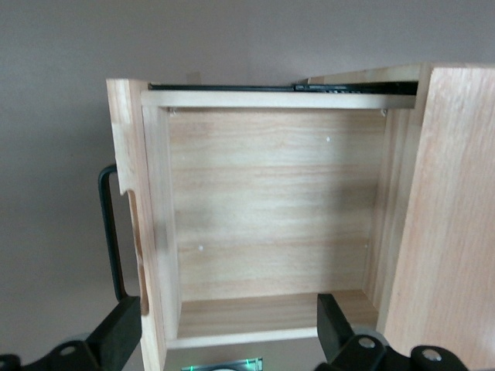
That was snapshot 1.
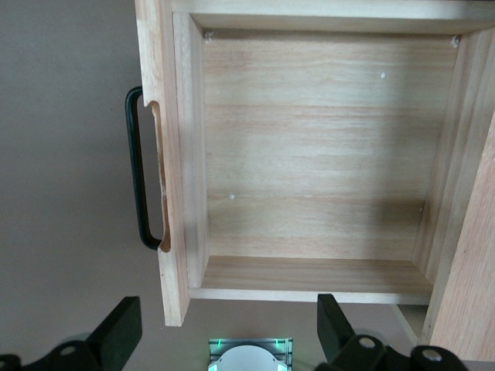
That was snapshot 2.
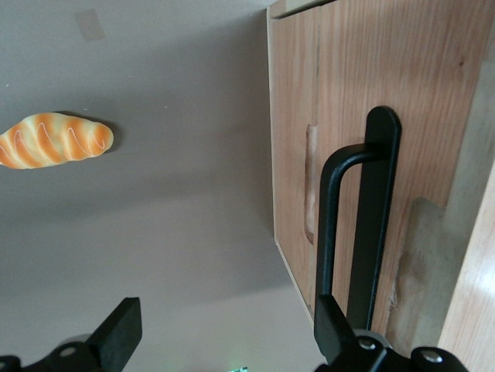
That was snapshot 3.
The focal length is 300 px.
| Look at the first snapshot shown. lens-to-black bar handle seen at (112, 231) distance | 311 mm |
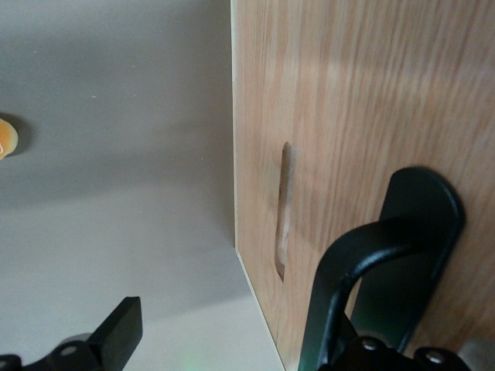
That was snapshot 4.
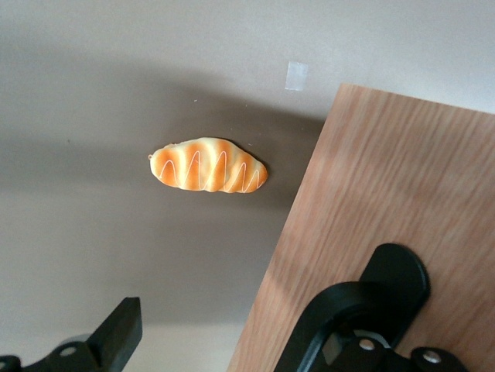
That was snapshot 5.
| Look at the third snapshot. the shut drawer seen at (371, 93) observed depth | 169 mm |
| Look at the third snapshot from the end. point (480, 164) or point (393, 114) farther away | point (393, 114) |
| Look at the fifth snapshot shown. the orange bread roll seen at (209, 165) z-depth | 321 mm |
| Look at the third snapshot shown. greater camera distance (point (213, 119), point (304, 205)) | point (213, 119) |
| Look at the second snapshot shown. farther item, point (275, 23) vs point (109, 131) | point (109, 131) |
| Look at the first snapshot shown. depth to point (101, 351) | 110 mm |
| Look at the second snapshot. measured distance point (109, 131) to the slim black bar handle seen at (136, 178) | 306 mm |
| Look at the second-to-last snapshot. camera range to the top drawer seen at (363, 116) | 127 mm |
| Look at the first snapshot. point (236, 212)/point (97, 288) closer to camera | point (236, 212) |
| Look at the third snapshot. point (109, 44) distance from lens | 345 mm |
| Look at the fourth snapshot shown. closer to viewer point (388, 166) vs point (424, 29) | point (424, 29) |
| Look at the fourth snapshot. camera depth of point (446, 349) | 96 mm |
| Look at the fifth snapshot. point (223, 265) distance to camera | 429 mm |
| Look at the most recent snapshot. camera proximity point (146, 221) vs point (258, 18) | point (258, 18) |
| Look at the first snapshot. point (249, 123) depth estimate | 343 mm |
